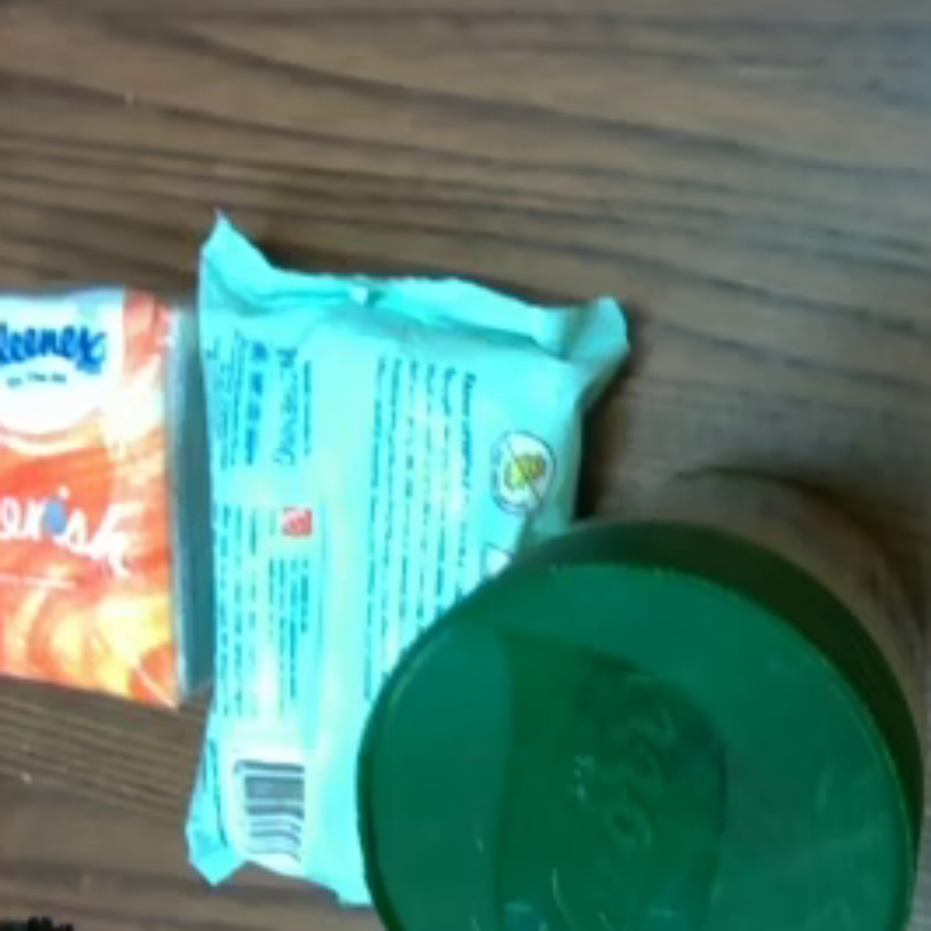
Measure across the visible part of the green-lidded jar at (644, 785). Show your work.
Physical size ≈ 6.4 cm
Edges: (362, 785), (918, 785)
Apparent size = 918 − 362 = 556 px
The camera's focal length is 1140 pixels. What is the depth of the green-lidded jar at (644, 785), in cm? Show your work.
Depth = focal length × physical size ÷ apparent size = 1140 × 6.4 ÷ 556 = 13.1 cm
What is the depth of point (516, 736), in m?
0.129
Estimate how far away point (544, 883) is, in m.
0.131
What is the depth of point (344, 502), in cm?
19.1
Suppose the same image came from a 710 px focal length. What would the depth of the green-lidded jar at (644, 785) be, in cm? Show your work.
Depth = focal length × physical size ÷ apparent size = 710 × 6.4 ÷ 556 = 8.2 cm
